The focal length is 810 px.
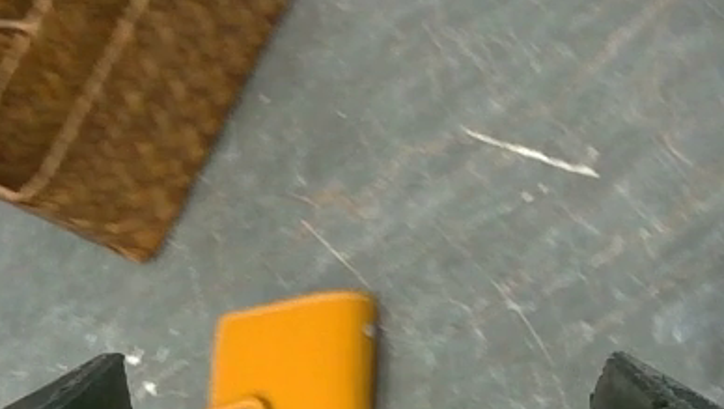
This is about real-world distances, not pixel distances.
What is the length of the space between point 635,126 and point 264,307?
166 mm

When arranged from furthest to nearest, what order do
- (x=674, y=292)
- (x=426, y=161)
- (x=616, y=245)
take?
(x=426, y=161) > (x=616, y=245) > (x=674, y=292)

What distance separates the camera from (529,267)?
0.30m

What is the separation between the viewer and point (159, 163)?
0.43 metres

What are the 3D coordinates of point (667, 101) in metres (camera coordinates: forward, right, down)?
(0.296, 0.111, -0.037)

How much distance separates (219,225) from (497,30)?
0.17 m

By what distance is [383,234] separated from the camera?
0.35 meters

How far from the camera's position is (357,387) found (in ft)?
1.00

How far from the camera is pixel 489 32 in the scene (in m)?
0.36

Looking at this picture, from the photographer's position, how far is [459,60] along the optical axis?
14.52 inches

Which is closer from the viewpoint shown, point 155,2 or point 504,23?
point 504,23

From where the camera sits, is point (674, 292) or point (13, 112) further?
point (13, 112)

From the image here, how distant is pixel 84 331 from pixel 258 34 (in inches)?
7.64

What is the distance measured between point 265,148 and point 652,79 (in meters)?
0.20

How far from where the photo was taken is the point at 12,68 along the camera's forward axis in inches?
18.64

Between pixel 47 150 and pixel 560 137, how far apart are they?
0.32m

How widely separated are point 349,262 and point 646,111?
13.7cm

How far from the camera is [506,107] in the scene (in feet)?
1.11

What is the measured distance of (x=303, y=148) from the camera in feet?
1.34

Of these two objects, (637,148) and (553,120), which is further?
(553,120)

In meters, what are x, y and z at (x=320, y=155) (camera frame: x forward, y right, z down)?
(0.399, -0.021, -0.023)

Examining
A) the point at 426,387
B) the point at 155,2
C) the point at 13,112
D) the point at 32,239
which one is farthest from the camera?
the point at 32,239

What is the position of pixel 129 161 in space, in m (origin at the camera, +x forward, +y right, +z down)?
(0.418, -0.119, -0.021)
